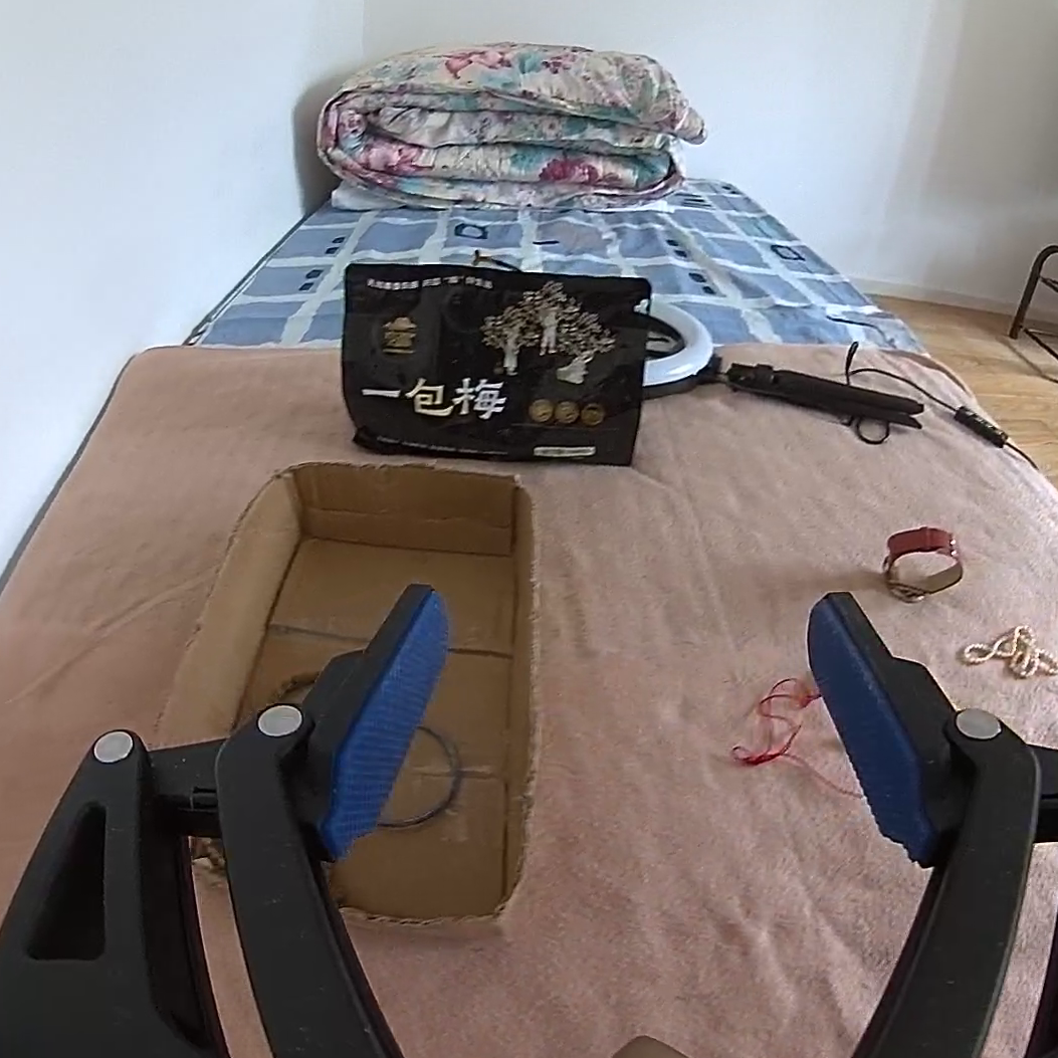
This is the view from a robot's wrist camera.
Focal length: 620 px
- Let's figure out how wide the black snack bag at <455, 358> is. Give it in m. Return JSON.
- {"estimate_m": 0.146}
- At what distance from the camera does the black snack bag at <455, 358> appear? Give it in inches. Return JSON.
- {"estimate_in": 17.9}
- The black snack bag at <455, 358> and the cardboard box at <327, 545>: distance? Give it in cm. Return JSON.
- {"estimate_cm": 16.9}
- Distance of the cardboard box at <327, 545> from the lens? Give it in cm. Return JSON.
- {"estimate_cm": 38.1}
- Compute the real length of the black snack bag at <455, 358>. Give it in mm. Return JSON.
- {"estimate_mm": 232}
